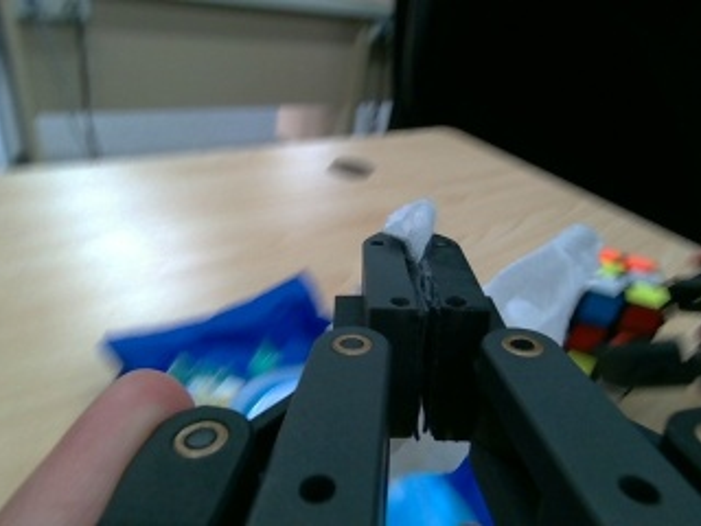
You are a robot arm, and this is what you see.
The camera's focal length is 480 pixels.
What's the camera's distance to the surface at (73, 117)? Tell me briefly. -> 1.355 m or so.
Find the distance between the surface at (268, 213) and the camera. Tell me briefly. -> Roughly 0.409 m from the viewpoint.
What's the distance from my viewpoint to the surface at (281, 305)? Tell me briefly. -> Looks like 0.253 m.
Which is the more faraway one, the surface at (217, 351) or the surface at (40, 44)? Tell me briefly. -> The more distant is the surface at (40, 44).
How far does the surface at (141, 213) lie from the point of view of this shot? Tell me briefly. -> Depth: 0.374 m.
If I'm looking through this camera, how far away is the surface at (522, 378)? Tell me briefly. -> That's 0.064 m.
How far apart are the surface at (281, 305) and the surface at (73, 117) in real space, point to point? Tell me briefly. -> Estimated: 1.406 m.
